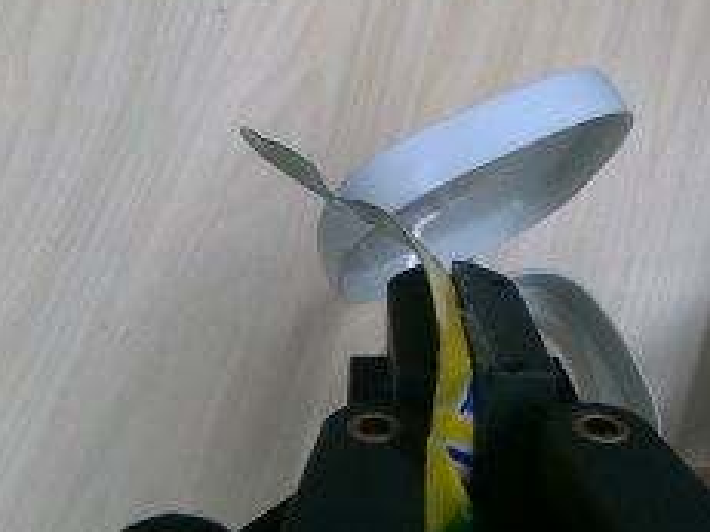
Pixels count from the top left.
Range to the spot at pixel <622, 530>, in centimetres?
I'd say 6 centimetres.

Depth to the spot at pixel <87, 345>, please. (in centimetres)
Looks like 29 centimetres.

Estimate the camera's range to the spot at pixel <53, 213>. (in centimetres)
It's about 30 centimetres away.

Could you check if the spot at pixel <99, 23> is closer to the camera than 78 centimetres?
yes

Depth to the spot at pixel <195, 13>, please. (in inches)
Around 13 inches.

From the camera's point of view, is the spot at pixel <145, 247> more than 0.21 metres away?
yes

